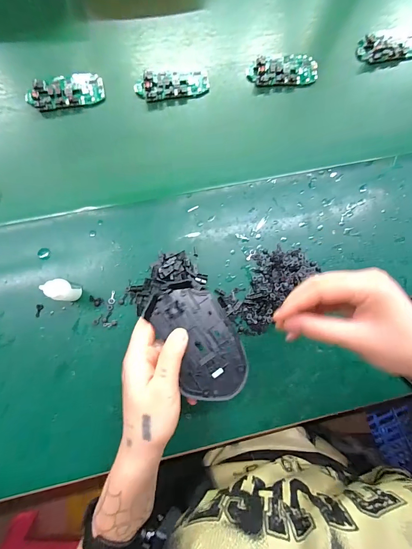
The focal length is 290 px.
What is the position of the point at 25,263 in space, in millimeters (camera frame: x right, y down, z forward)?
(-212, -13, 339)

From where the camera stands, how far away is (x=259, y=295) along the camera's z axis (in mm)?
349

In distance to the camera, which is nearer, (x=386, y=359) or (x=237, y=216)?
(x=386, y=359)

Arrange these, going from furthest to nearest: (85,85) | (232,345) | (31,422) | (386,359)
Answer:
(85,85) > (31,422) > (232,345) > (386,359)

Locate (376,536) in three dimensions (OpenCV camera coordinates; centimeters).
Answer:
(11.7, 18.0, 19.9)

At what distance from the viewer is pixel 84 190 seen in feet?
1.27

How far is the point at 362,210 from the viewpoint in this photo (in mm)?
380

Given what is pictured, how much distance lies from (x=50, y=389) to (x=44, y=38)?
46.7 centimetres

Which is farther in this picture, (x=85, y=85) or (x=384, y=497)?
(x=85, y=85)

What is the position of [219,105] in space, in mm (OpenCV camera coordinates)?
(18, -234, 402)

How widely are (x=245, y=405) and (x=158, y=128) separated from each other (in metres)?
0.37

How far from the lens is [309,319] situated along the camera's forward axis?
0.800 feet

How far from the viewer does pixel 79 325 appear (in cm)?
33.4

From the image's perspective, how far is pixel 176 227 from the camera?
14.07 inches

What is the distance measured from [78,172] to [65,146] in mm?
37

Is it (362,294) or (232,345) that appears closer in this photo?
(362,294)

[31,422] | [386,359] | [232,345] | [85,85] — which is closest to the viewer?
[386,359]

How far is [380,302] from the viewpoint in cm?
21.8

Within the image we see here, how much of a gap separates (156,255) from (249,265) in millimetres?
115

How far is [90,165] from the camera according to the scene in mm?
387

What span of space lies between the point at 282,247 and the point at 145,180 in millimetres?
206

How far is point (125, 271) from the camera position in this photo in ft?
1.14

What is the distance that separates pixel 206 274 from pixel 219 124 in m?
0.22
